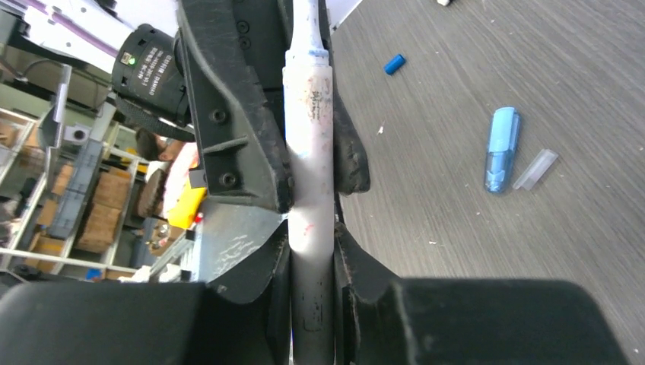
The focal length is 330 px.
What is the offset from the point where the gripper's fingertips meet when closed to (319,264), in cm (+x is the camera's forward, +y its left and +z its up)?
(-4.7, -0.3, -0.6)

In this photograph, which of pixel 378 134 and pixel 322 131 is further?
pixel 378 134

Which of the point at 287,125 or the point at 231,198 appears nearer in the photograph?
the point at 287,125

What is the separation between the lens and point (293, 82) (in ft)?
0.30

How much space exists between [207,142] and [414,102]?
364 mm

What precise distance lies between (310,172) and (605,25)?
0.36m

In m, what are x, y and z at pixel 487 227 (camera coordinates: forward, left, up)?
(0.319, -0.165, -0.040)

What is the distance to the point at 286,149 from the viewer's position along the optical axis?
96 millimetres

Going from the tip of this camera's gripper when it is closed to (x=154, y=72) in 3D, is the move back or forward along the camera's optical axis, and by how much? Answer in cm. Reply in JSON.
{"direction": "forward", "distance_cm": 6.6}

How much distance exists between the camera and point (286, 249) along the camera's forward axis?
0.10m

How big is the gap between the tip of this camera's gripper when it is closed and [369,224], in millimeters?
296

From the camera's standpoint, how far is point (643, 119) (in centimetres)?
25.5

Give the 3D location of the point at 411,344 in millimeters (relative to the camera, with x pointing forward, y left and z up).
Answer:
(30, -9, -15)

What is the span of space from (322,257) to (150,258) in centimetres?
384.6

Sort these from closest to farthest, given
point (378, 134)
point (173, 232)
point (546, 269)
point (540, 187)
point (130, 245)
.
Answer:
point (546, 269)
point (540, 187)
point (378, 134)
point (173, 232)
point (130, 245)

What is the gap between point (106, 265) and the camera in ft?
11.01

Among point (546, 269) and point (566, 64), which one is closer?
point (546, 269)

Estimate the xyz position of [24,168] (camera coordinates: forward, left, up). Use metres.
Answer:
(3.185, 2.879, 0.178)

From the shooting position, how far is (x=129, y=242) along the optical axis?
12.216ft

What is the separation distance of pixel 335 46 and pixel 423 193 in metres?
0.41

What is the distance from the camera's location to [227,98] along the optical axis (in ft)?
0.37

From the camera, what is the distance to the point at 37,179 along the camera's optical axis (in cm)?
322.8

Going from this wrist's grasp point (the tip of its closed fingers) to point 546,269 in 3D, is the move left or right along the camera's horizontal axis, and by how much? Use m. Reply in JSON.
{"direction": "right", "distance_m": 0.193}

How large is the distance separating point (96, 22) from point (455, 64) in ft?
1.31

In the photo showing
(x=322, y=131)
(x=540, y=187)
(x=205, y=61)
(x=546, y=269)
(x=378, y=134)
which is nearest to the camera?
(x=322, y=131)

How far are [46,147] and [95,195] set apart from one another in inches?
132.67

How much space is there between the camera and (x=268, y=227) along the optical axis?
617 mm
